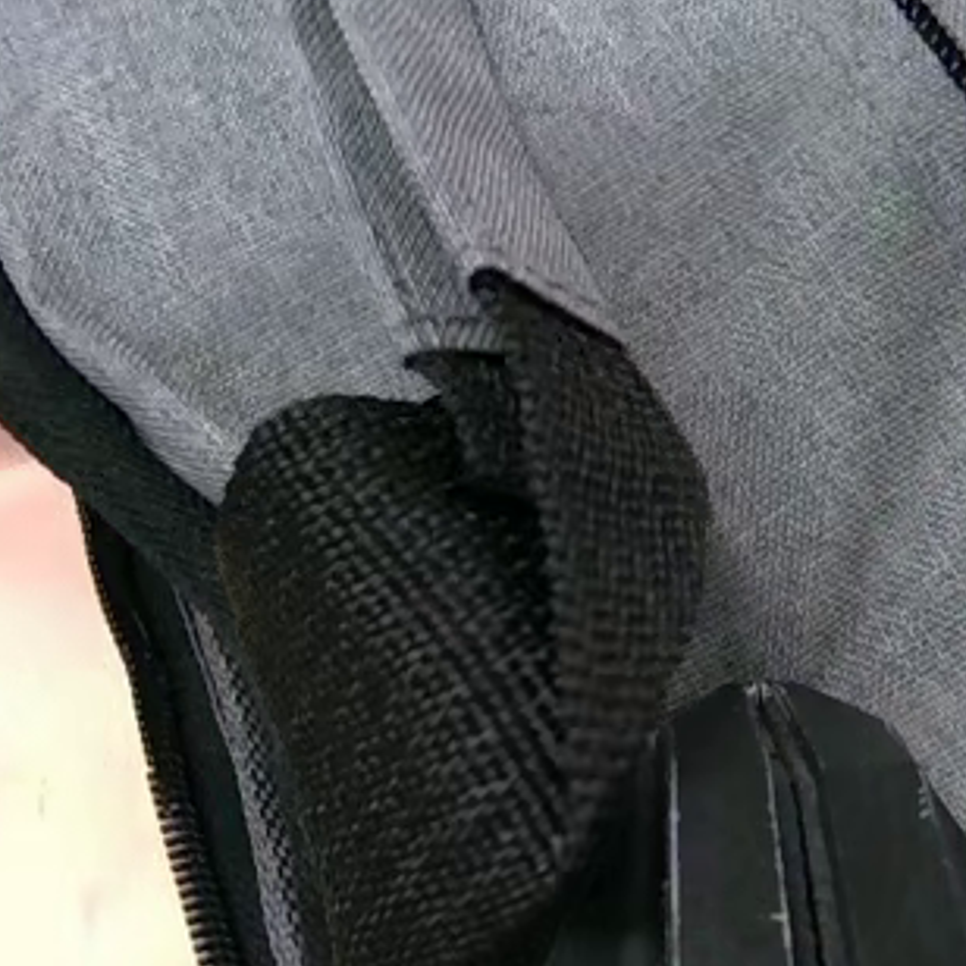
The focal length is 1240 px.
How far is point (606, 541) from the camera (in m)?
0.081
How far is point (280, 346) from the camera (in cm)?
10.2
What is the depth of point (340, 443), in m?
0.083
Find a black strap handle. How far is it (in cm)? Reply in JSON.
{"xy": [475, 669], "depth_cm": 7.4}
